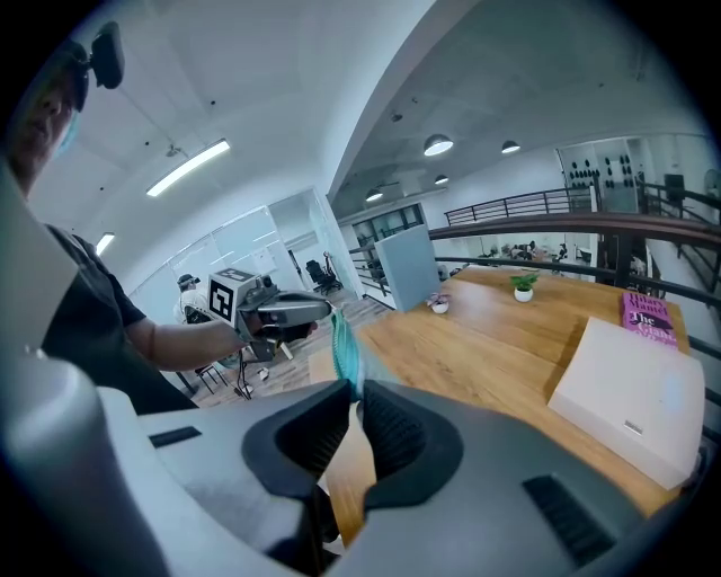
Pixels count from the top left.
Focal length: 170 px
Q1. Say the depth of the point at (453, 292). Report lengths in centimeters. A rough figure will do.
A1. 71

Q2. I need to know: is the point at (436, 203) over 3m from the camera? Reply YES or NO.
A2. YES

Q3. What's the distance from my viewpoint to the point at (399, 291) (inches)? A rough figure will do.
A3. 27

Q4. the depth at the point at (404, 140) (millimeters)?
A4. 3347

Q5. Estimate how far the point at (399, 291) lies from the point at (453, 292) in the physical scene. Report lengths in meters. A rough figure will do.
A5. 0.26

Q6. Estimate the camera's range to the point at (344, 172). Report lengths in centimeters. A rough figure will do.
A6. 212

